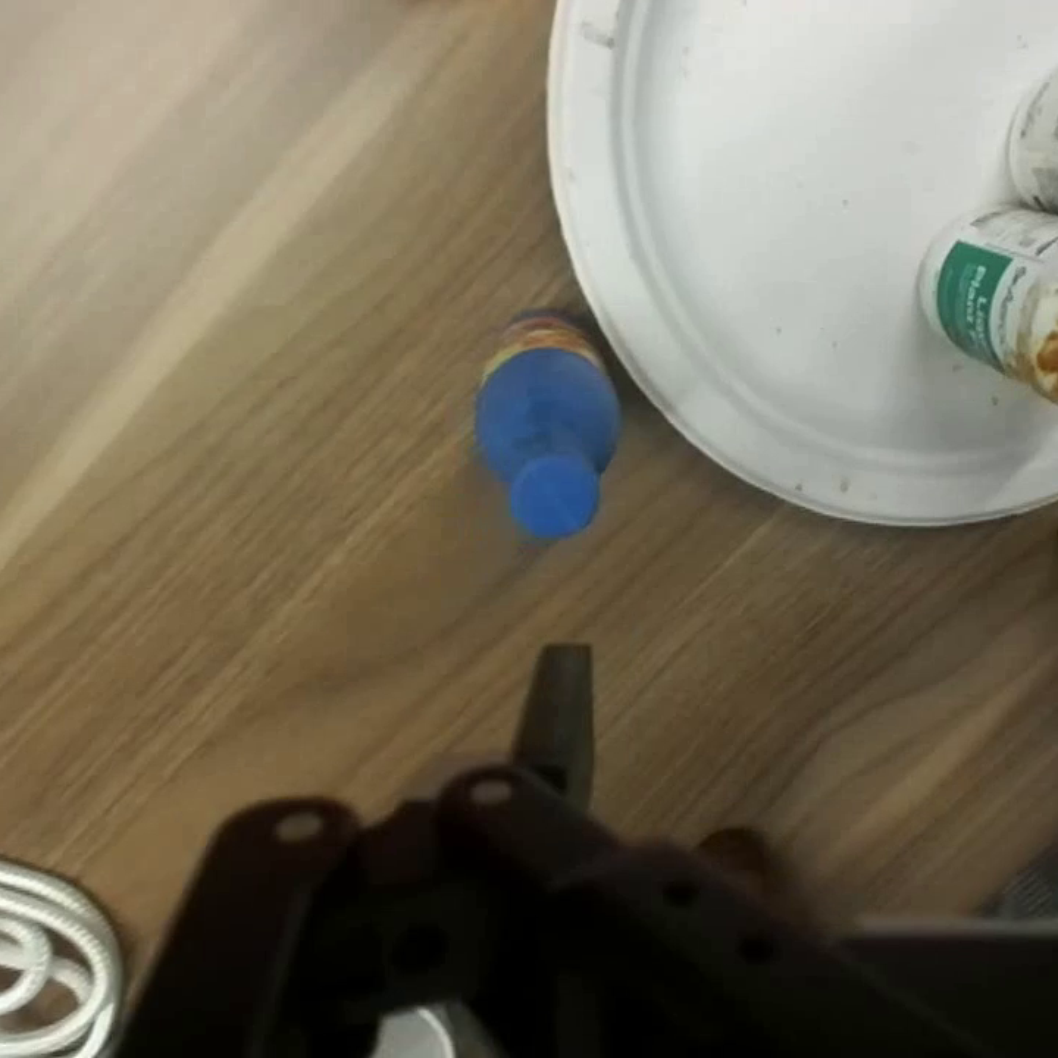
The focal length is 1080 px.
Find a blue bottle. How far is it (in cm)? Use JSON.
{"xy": [548, 416], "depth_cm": 22.2}
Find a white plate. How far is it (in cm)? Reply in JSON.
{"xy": [776, 127], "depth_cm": 28.4}
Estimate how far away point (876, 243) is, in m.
0.30
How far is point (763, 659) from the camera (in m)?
0.35
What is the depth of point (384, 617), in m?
0.32
